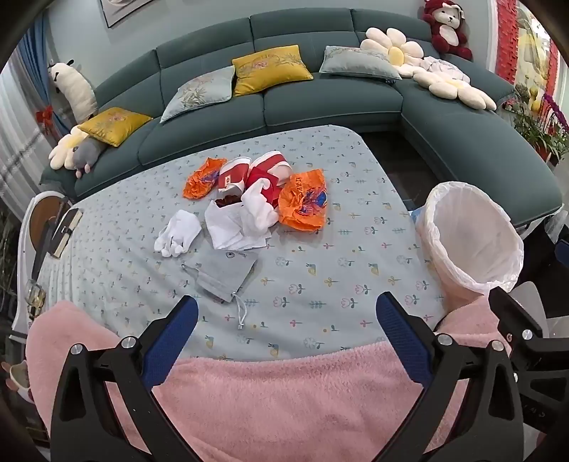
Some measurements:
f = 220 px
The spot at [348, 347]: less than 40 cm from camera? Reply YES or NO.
YES
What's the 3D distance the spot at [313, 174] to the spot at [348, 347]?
~321 mm
